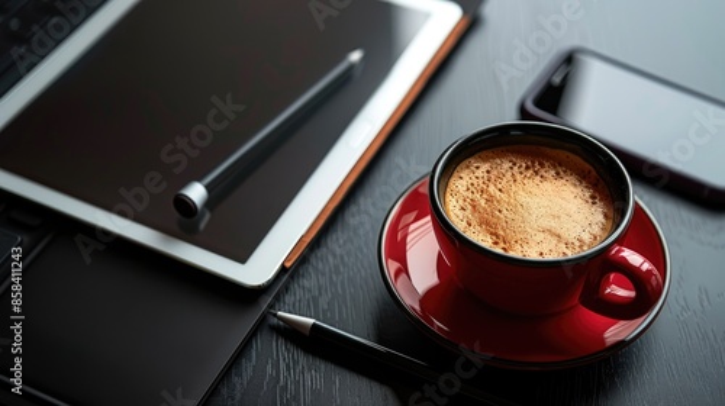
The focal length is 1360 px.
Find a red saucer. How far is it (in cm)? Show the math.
Pixel: (487, 322)
Edges: (383, 270), (644, 331)
Size in pixels = sqrt((644 - 383)**2 + (331 - 270)**2) = 268 px
True size ~ 12.9 cm
Depth = focal length * true size / size in pixels = 1360 * 12.9 / 268 = 65.5 cm
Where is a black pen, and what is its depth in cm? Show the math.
Pixel: (261, 139)
Edges: (177, 212), (364, 52)
Size in pixels = sqrt((364 - 177)**2 + (212 - 52)**2) = 246 px
True size ~ 13.5 cm
Depth = focal length * true size / size in pixels = 1360 * 13.5 / 246 = 74.6 cm
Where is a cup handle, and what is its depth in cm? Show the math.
Pixel: (622, 299)
Edges: (580, 302), (659, 273)
Size in pixels = sqrt((659 - 580)**2 + (302 - 273)**2) = 84 px
True size ~ 3.9 cm
Depth = focal length * true size / size in pixels = 1360 * 3.9 / 84 = 63.1 cm
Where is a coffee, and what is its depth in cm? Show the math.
Pixel: (529, 202)
Edges: (445, 189), (612, 213)
Size in pixels = sqrt((612 - 445)**2 + (213 - 189)**2) = 169 px
True size ~ 8.2 cm
Depth = focal length * true size / size in pixels = 1360 * 8.2 / 169 = 66.0 cm
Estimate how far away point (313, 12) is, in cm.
84.2
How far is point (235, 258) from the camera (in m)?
0.695
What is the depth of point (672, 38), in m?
0.821
